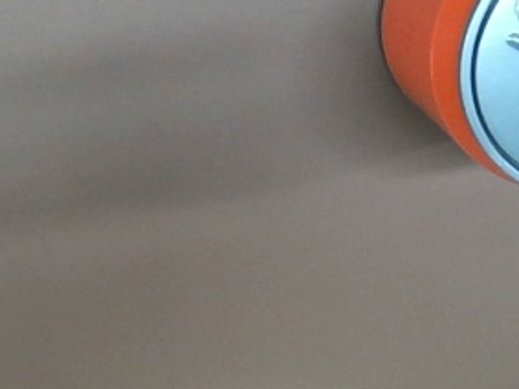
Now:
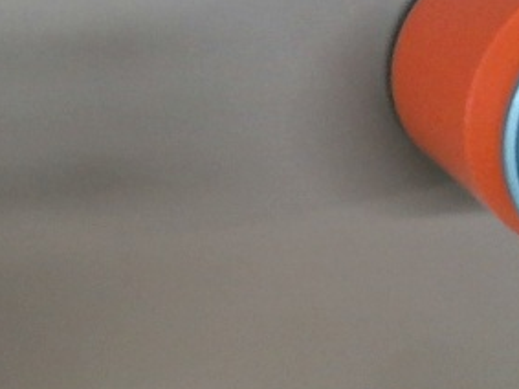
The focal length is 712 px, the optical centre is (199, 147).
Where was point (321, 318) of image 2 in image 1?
[343, 279]
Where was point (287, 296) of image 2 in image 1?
[307, 260]
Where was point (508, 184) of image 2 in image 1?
[472, 127]
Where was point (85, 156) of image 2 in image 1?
[104, 142]
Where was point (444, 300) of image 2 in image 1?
[462, 253]
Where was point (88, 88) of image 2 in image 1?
[101, 79]
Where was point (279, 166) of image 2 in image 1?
[286, 135]
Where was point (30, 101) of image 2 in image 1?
[49, 96]
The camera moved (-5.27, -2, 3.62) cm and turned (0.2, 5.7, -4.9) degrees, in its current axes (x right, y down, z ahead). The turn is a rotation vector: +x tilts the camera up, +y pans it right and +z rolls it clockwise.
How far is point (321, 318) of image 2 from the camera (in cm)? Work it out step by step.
Same point in image 1: (343, 279)
Lens distortion: small
With the camera's turn undone = (343, 279) rotated by (-0.2, -5.7, 4.9) degrees = (259, 288)
Disparity in x = 259 - 321 = -62 px
Pixels from centre = 259 - 199 = 60 px
Depth = (focal length * move right - pixels from centre * move ahead) / disparity = (712 * (-5.27) - 60 * 3.62) / (-62) = (-3752.24 - 217.2) / (-62) = -3969.44 / (-62) = 64.0 cm
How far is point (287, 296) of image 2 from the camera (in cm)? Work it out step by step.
Same point in image 1: (307, 260)
Lens distortion: small
With the camera's turn undone = (307, 260) rotated by (-0.2, -5.7, 4.9) degrees = (225, 267)
Disparity in x = 225 - 287 = -62 px
Pixels from centre = 225 - 199 = 26 px
Depth = (focal length * move right - pixels from centre * move ahead) / disparity = (712 * (-5.27) - 26 * 3.62) / (-62) = (-3752.24 - 94.12) / (-62) = -3846.36 / (-62) = 62.0 cm
